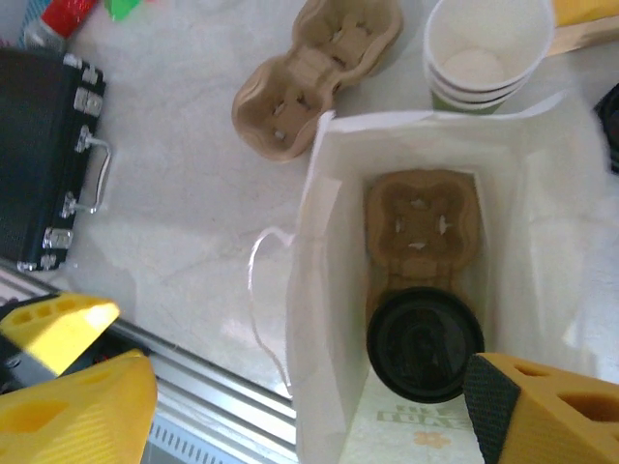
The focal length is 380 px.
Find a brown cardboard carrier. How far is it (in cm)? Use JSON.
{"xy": [423, 222], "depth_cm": 40.2}
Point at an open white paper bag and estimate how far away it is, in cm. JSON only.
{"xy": [319, 290], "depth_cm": 21.9}
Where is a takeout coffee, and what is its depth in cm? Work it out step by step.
Position in the image: (424, 343)
Edge pixels: (396, 393), (448, 293)
Apparent span = √((448 - 396)² + (393 - 293)²) = 113 px
Real span ≈ 8.7 cm
Depth = focal length · real span / apparent span = 380 · 8.7 / 113 = 29.3 cm
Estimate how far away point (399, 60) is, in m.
0.44
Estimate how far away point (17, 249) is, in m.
0.51
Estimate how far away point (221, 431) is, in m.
0.49
